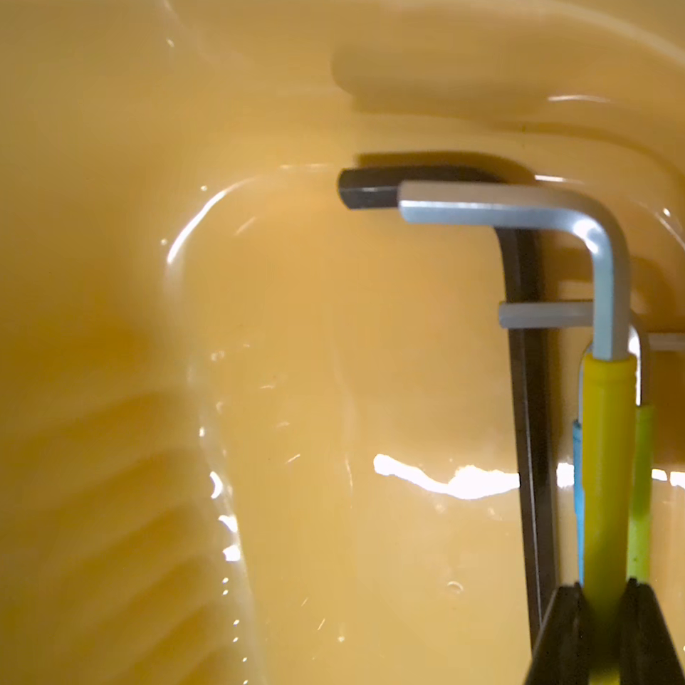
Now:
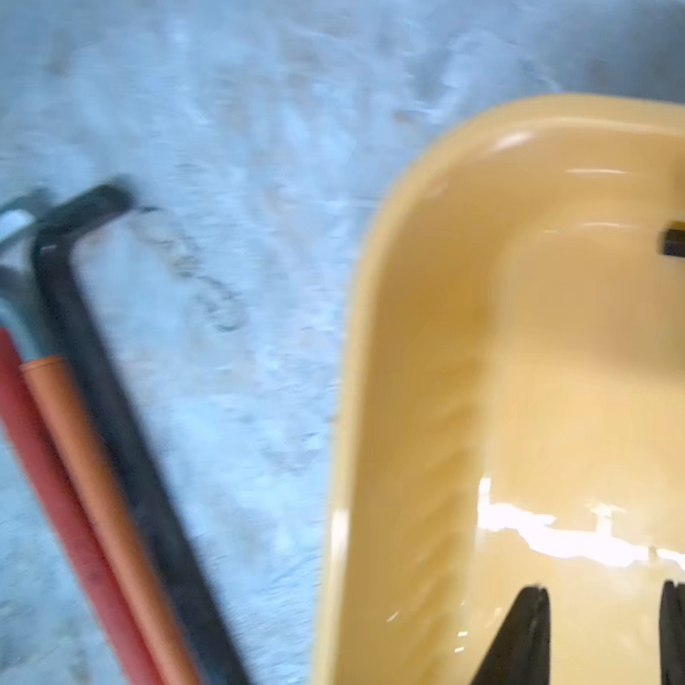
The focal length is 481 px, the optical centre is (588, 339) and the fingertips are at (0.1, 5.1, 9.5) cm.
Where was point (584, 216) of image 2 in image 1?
[247, 169]
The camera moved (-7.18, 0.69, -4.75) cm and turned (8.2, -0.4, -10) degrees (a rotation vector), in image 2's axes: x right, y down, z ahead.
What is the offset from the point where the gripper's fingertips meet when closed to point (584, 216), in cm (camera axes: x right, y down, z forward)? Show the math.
Same point in image 1: (247, 169)
Lens distortion: small
Without the rotation = (247, 169) rotated by (-8.2, 0.4, 10) degrees = (295, 191)
Disparity in x = 295 − 584 = -289 px
Pixels from centre = 295 − 588 = -293 px
Depth = (focal length × move right − pixels from centre × move ahead) ÷ disparity = (481 × (-7.18) − (-293) × (-4.75)) ÷ (-289) = (-3453.58 − 1391.75) ÷ (-289) = -4845.33 ÷ (-289) = 16.8 cm
Right of the camera ≈ -0.1 cm
Down from the camera ≈ -4.0 cm
Offset = (right, down, depth) − fingertips = (-0.1, -4.0, 16.8) − (0.1, 5.1, 9.5) = (-0.2, -9.1, 7.3) cm
Would closing now pinch that exact spot? no
